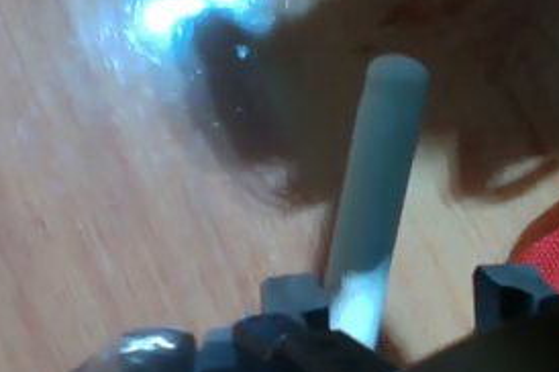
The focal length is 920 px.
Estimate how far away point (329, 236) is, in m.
0.29
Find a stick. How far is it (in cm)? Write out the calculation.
Location: (374, 189)
Edges: (340, 192), (402, 205)
Size in pixels = √((402 - 340)² + (205 - 192)²) = 63 px
Physical size ≈ 1.5 cm
Depth = focal length × physical size / size in pixels = 920 × 1.5 / 63 = 21.9 cm
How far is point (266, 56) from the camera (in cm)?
27.5
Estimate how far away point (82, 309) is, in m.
0.30
